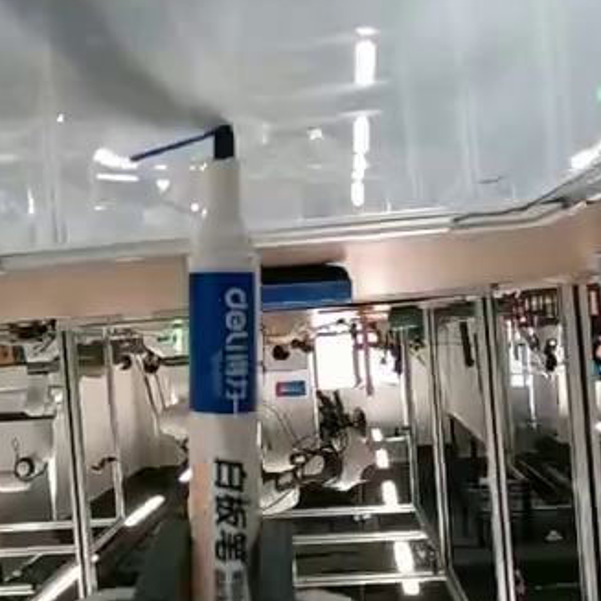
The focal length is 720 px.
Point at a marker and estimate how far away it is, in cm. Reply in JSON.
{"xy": [223, 484], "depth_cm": 13.8}
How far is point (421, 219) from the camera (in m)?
0.319
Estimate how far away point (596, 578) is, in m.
1.217
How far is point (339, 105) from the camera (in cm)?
14.7
